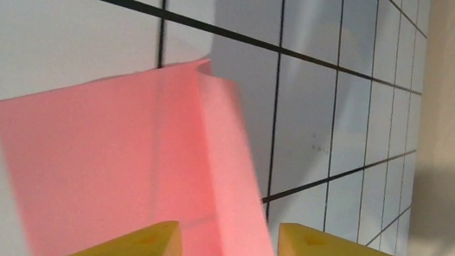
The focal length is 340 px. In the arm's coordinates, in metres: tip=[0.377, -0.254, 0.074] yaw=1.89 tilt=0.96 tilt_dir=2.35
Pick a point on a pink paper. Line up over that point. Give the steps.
Pink paper: pixel (114, 156)
Where the gripper would land: (99, 193)
Gap right in the picture: about 0.007 m
Gap up in the picture: about 0.014 m
Picture right, in the arm's axes = (cos(yaw), sin(yaw)) = (cos(1.89), sin(1.89)) = (-0.314, 0.949)
Picture up, in the arm's axes = (-sin(yaw), cos(yaw)) = (-0.949, -0.314)
Move = gap right * picture right + gap up * picture up = 0.007 * (-0.314, 0.949) + 0.014 * (-0.949, -0.314) = (-0.015, 0.002) m
Goal = tip + move = (0.377, -0.254) + (-0.015, 0.002) = (0.362, -0.252) m
Length of the move = sqrt((-0.015)^2 + 0.002^2) = 0.015 m
Already lined up (within 0.02 m)? 0.015 < 0.02, so yes
